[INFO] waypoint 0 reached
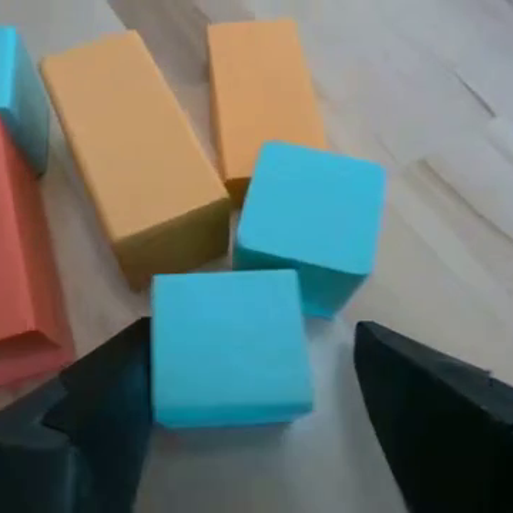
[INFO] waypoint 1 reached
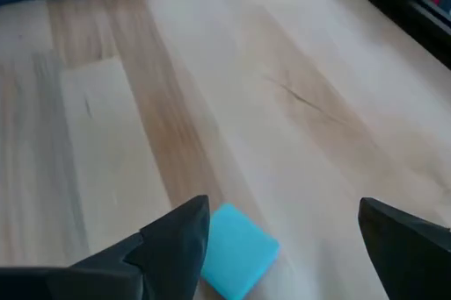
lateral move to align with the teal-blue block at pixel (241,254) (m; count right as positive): -0.019
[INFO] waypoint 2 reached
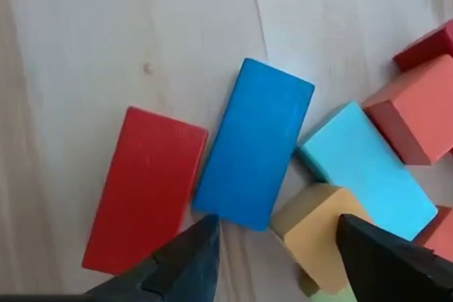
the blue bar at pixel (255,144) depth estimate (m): 0.112
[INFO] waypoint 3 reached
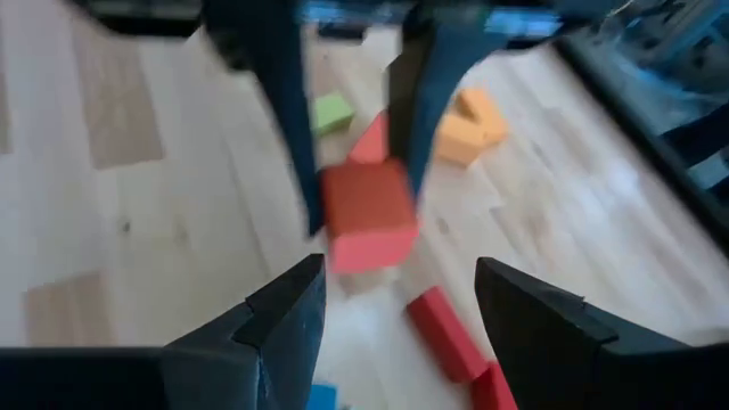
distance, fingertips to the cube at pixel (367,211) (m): 0.026
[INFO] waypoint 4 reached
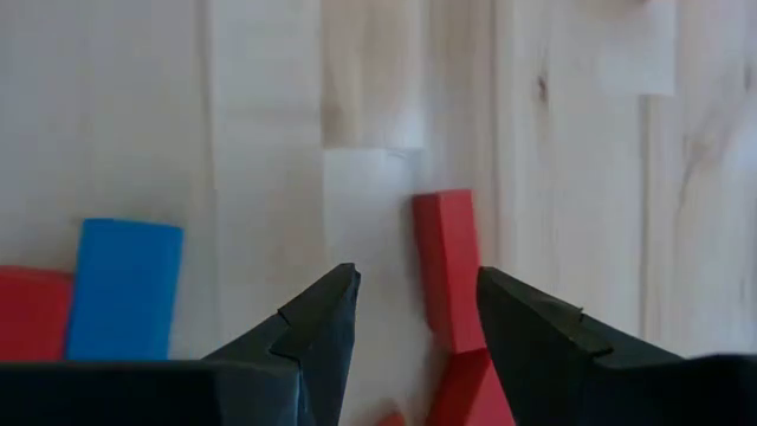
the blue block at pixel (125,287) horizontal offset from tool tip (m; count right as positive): -0.103
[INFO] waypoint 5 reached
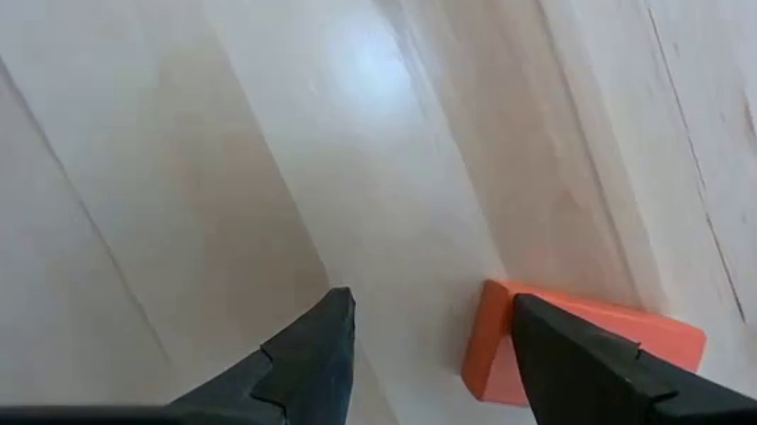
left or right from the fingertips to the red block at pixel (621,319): right
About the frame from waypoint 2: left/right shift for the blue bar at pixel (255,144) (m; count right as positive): -0.011
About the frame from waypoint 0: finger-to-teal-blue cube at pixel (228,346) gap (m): 0.025
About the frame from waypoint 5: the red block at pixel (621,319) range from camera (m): 0.118
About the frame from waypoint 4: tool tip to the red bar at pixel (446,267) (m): 0.037
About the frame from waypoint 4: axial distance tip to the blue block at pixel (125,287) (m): 0.023
